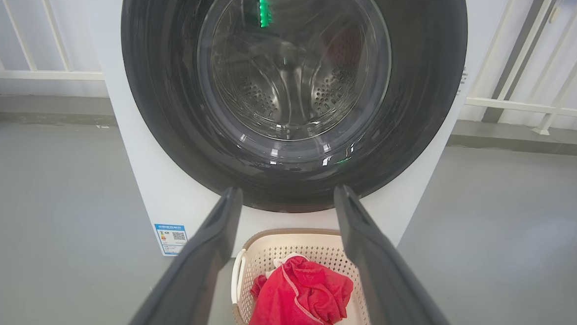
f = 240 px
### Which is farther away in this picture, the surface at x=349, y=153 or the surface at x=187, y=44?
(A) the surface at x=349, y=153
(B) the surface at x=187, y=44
A

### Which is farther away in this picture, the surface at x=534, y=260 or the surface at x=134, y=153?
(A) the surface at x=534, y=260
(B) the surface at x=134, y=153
A

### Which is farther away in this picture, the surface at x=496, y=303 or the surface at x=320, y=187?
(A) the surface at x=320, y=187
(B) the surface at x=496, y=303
B

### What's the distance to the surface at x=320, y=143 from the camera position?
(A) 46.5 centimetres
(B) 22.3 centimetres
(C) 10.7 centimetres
A

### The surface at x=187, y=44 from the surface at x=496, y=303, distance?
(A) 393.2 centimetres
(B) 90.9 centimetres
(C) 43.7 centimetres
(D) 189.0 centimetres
B

